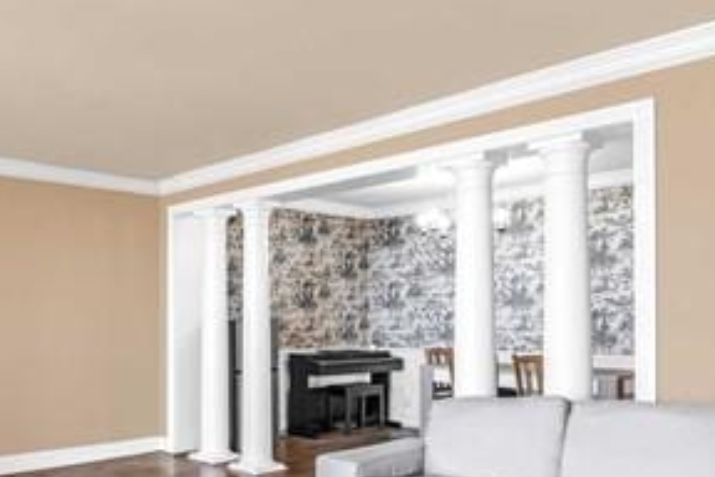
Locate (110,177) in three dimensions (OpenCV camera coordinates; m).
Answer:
(-2.15, -0.53, 5.65)

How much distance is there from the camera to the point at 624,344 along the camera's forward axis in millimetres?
6882

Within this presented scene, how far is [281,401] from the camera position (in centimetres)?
696

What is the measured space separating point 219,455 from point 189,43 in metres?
3.73

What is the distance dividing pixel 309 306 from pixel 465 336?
3.64 metres

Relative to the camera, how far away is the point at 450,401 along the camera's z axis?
3680 mm

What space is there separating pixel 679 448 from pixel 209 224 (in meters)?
3.85

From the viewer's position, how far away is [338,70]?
142 inches

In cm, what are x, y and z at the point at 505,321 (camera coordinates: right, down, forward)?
(141, 88, 756)

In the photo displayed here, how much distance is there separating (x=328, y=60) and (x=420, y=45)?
426 mm

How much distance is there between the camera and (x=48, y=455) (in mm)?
5016

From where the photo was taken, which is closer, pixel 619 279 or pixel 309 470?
pixel 309 470

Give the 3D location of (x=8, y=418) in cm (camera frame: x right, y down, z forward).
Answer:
(-270, 140, 479)

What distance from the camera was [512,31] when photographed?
10.8 feet

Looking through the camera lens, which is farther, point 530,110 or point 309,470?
point 309,470

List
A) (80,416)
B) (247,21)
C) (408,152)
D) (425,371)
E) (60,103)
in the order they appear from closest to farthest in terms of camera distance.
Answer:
1. (247,21)
2. (60,103)
3. (408,152)
4. (80,416)
5. (425,371)

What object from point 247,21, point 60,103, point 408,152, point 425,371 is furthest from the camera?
point 425,371

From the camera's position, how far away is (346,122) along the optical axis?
4.56m

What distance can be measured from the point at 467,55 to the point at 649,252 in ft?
4.05

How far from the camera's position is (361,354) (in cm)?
740

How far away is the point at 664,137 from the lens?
3.59m

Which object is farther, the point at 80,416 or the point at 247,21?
the point at 80,416

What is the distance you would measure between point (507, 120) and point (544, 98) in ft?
0.69
